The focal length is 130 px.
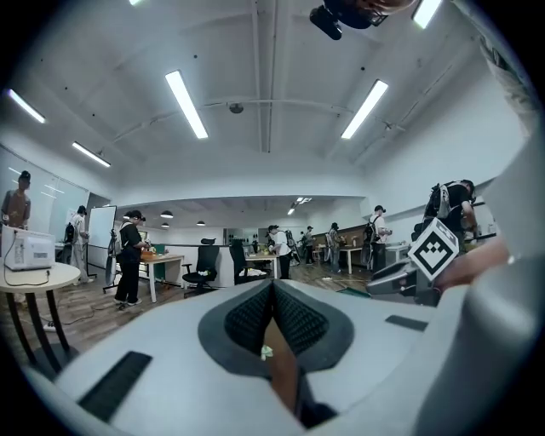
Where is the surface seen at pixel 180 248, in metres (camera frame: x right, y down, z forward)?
(-2.087, 0.722, 2.560)

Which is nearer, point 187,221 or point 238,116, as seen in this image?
point 238,116

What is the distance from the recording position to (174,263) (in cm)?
245.4

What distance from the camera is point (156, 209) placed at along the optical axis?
180.85 inches

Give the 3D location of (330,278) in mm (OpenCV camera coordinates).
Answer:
(1631, 1689, 3170)

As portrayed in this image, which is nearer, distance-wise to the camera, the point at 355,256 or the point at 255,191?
the point at 255,191

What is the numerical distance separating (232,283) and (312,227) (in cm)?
395.9

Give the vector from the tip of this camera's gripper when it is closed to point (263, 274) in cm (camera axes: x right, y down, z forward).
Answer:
(-16.5, 106.1, 224.0)

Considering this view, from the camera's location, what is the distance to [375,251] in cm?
221.5

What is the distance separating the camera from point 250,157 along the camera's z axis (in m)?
3.124

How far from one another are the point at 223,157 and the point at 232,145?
0.388 m

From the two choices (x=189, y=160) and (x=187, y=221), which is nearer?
(x=189, y=160)

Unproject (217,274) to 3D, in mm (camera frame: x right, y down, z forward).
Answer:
(-1151, 1231, 2486)

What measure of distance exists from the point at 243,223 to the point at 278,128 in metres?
3.851

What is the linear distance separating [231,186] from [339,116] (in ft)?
9.429

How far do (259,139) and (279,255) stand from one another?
2.822m

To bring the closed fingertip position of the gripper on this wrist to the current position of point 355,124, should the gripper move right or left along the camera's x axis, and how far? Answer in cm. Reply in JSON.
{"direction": "right", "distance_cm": 137.9}

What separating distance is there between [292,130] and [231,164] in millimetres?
1706

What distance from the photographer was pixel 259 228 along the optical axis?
5449 millimetres

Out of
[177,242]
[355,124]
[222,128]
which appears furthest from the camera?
[177,242]

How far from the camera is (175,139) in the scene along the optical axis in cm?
251.7

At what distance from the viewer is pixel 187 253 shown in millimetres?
2549

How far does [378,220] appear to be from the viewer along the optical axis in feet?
7.535

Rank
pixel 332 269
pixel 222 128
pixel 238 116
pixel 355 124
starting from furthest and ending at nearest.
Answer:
pixel 332 269 → pixel 222 128 → pixel 238 116 → pixel 355 124

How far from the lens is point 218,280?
246.3cm

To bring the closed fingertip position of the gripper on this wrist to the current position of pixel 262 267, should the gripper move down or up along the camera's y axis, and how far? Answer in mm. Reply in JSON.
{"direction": "down", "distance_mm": 1703}

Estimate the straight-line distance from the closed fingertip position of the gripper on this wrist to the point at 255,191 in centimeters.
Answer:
297.6
